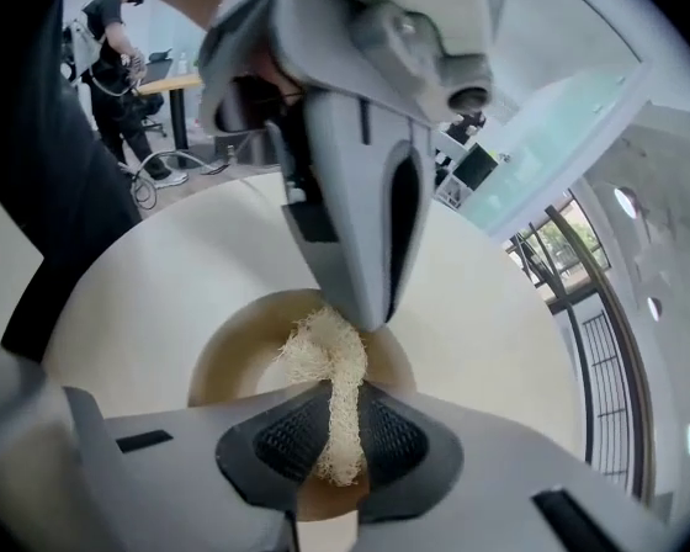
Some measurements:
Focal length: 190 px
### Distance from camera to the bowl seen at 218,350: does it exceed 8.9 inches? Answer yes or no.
No.

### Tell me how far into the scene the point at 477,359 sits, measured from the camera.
6.8 inches.

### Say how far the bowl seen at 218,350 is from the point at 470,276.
12.8 inches.

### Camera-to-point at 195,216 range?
6.6 inches.

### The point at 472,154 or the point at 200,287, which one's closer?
The point at 200,287.

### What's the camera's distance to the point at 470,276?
10.1 inches.

